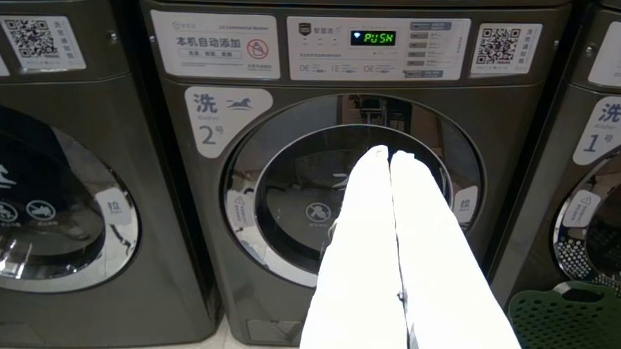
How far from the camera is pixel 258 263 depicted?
106.0 cm

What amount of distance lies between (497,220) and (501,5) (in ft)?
1.755

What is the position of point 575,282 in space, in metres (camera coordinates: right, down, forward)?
(0.634, 0.258, 1.023)

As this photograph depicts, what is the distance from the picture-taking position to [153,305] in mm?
1203

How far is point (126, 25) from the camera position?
0.769 meters

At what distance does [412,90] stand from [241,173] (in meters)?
0.362

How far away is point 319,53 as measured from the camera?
72.2 cm

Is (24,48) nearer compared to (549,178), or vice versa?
(24,48)

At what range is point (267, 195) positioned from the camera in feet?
3.084

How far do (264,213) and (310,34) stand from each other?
41.0 centimetres

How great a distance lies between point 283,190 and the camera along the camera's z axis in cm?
93.2

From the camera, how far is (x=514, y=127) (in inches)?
32.07

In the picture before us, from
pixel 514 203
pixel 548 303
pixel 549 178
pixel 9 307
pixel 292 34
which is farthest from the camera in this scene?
pixel 9 307

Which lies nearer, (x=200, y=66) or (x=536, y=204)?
(x=200, y=66)

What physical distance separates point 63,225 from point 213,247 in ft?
1.042

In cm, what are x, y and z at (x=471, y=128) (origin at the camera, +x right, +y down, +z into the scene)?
(29.4, -8.3, 81.3)

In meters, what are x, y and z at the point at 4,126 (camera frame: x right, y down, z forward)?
(-0.541, -0.083, 0.852)

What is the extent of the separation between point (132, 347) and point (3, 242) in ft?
1.545

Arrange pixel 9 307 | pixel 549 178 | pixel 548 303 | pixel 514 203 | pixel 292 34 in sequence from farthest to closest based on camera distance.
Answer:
pixel 9 307, pixel 548 303, pixel 514 203, pixel 549 178, pixel 292 34

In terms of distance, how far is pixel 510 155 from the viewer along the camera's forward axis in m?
0.864

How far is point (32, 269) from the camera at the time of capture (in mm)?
1097

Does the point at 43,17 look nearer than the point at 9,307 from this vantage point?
Yes

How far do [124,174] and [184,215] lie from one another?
7.82 inches
